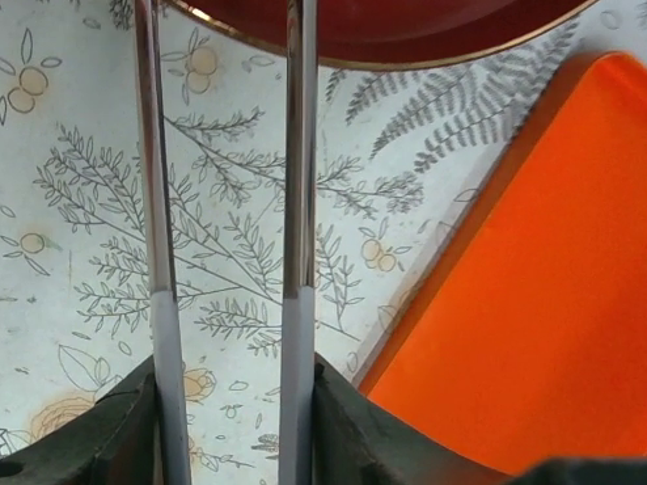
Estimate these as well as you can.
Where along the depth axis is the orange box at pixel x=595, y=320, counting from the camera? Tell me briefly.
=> Estimated at 291 mm.
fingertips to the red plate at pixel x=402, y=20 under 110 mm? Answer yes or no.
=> No.
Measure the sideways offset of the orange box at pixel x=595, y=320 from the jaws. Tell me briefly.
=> 185 mm right, roughly.
